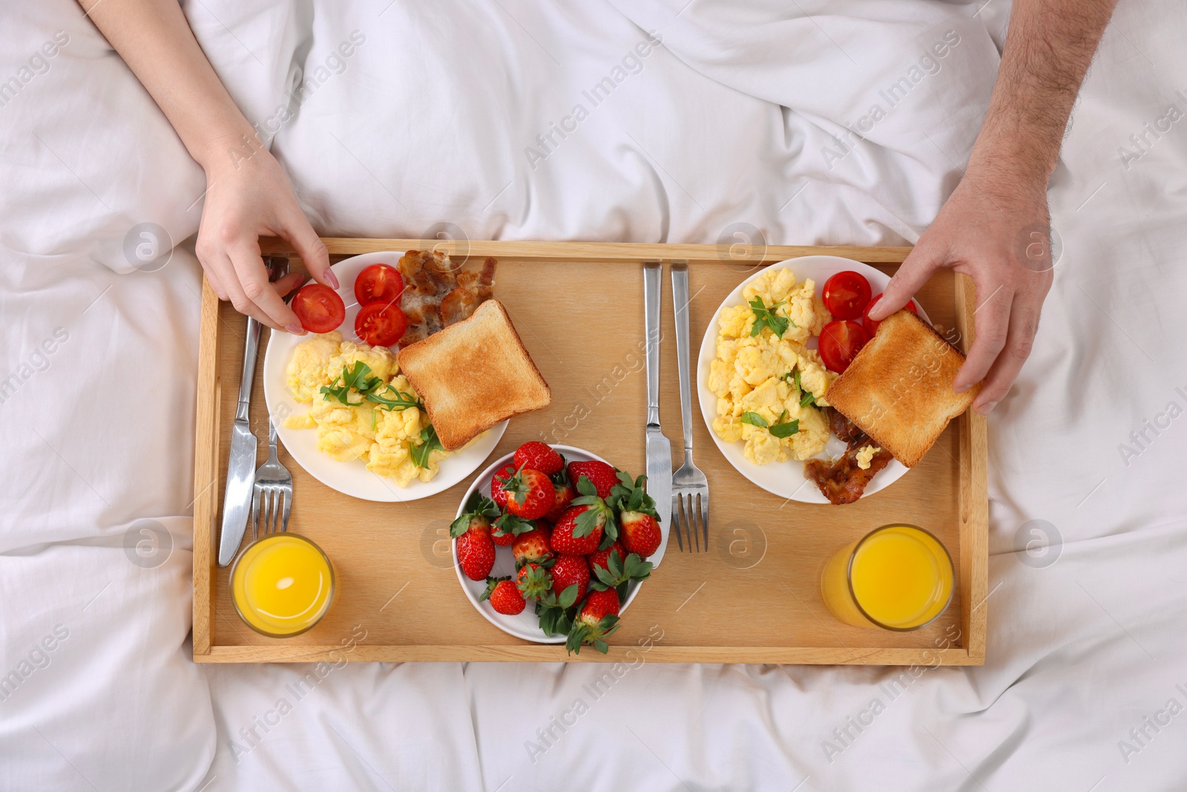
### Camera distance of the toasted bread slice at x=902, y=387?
588 millimetres

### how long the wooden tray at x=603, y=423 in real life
561 millimetres

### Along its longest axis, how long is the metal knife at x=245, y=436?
219 millimetres

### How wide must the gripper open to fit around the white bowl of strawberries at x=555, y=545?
127 millimetres

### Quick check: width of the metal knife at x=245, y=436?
17 millimetres

